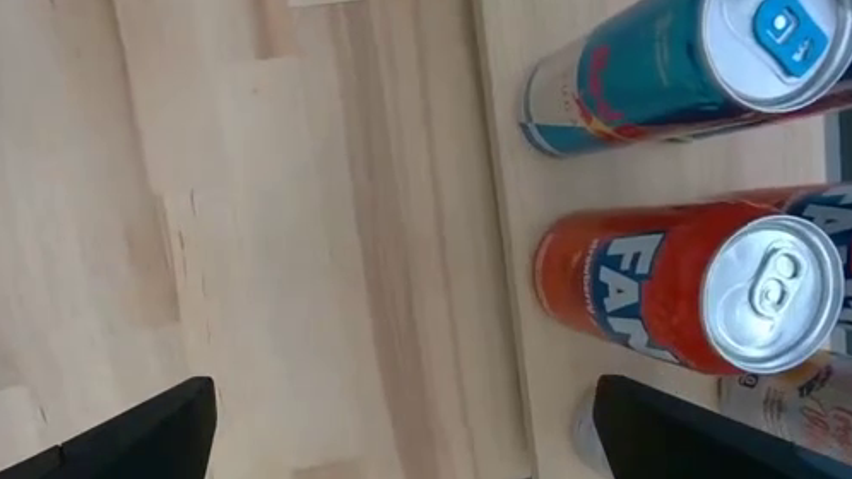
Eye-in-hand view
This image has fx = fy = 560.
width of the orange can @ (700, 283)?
5.9 centimeters

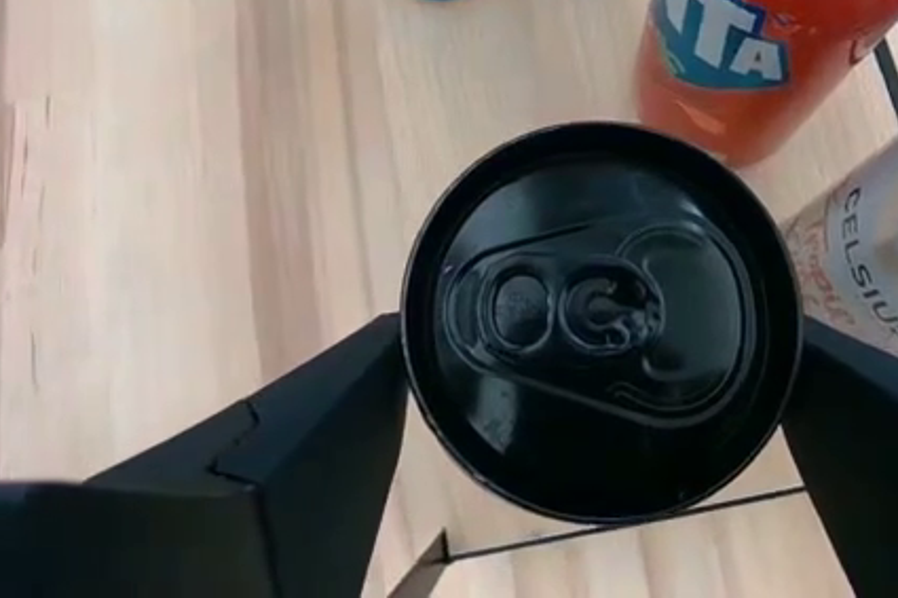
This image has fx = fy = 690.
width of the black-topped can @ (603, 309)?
5.5 centimeters

